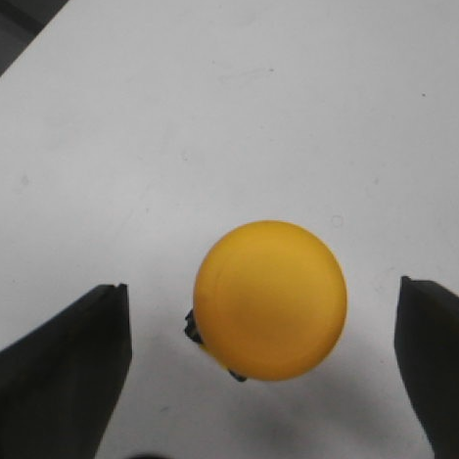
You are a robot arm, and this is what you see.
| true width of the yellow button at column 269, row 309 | 3.8 cm. |
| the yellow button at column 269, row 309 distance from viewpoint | 11.7 cm. |
